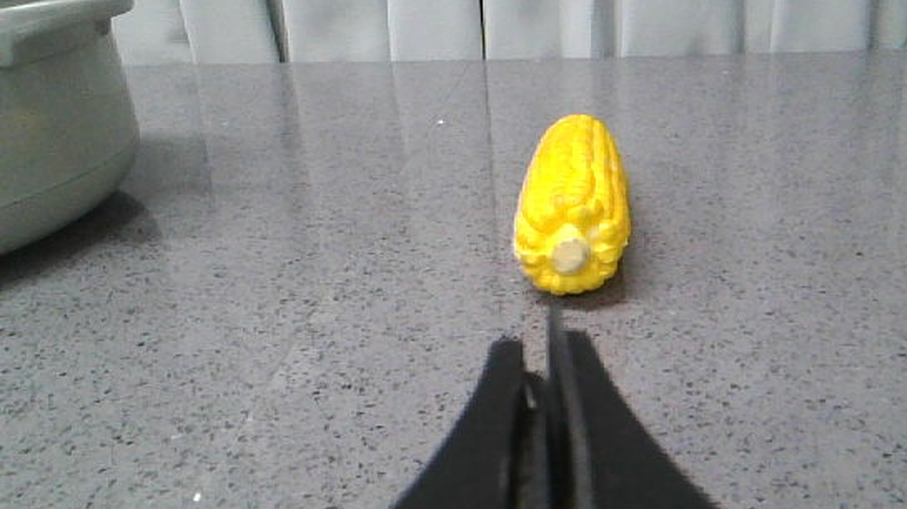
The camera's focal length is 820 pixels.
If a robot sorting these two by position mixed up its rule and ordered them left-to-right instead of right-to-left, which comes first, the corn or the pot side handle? the pot side handle
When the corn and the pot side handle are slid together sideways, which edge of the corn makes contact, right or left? left
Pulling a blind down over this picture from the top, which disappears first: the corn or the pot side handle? the pot side handle
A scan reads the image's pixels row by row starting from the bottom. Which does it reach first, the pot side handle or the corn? the corn
